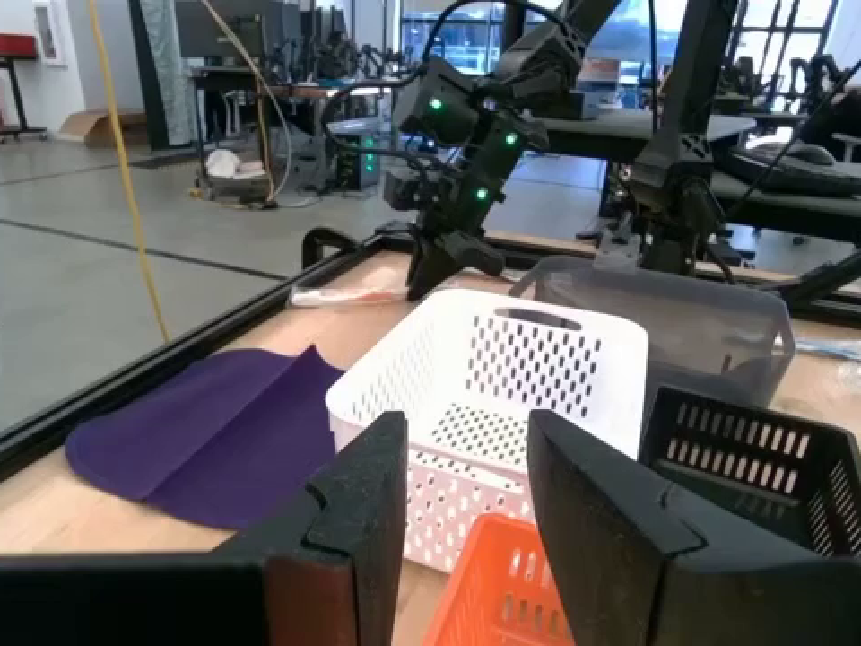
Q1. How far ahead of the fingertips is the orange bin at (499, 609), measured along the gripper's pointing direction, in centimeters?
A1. The approach-axis offset between the TCP and the orange bin at (499, 609) is 10.3 centimeters.

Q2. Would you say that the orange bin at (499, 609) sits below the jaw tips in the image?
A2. Yes.

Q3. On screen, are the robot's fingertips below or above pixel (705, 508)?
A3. The robot's fingertips appear above pixel (705, 508) in the photo.

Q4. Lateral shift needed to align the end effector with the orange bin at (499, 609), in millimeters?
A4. Centering the tool tip on the orange bin at (499, 609) calls for a sideways translation of 29 millimeters right.

